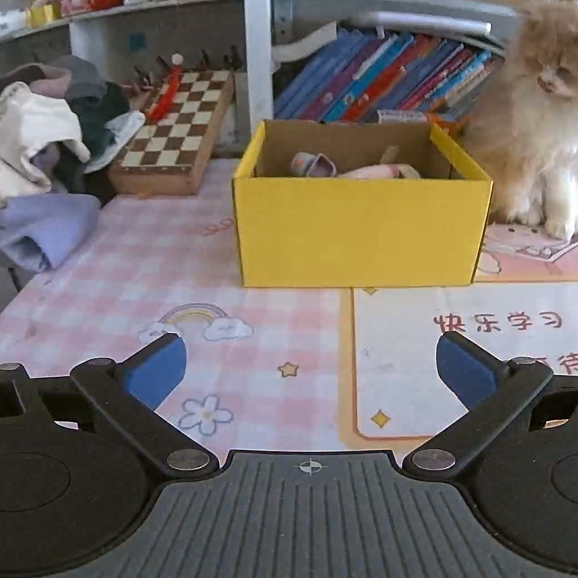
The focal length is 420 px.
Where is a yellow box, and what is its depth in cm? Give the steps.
Location: (361, 231)
Edges: (233, 204), (488, 205)
Apparent span = √((488 - 233)² + (205 - 204)²) = 255 px
Physical span ≈ 23.4 cm
Distance from the camera = focal length × physical span / apparent span = 420 × 23.4 / 255 = 38.5 cm
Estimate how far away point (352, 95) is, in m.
0.76
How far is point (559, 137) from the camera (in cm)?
43.0
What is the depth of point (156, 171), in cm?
58.2
